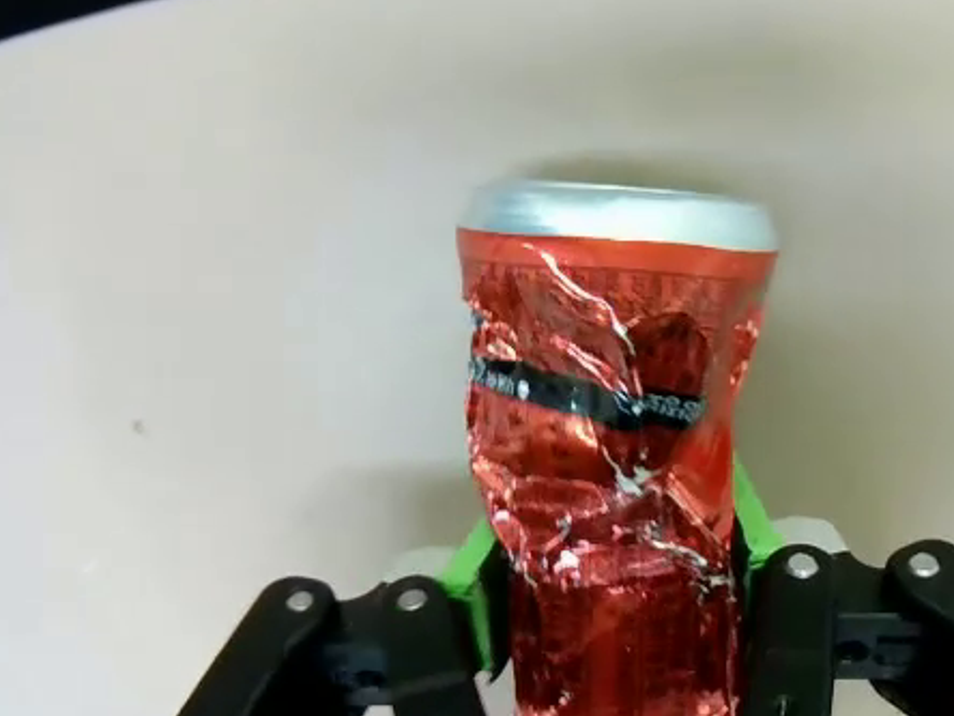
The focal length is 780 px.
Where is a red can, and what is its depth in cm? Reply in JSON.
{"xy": [615, 297], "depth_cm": 10.8}
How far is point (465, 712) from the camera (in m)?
0.09
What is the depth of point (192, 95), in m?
0.15
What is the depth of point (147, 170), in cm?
15.3
